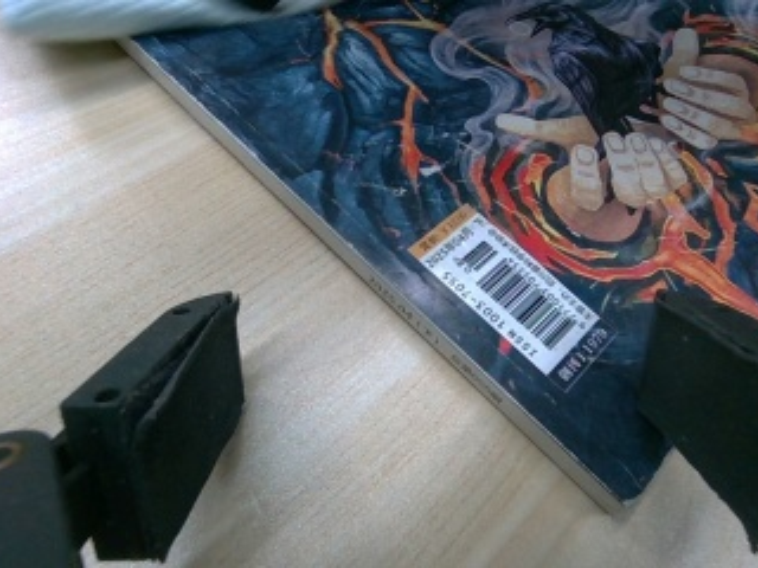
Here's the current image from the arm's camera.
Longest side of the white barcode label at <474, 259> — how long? around 4.0 cm
